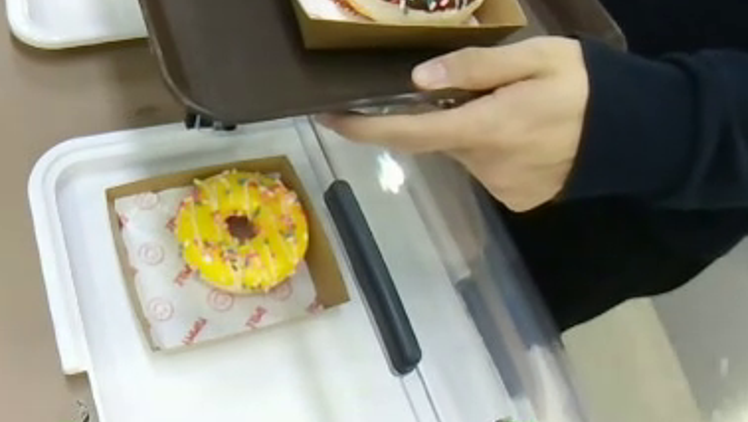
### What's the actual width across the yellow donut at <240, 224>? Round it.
9cm

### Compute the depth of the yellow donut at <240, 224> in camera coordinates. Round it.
51cm

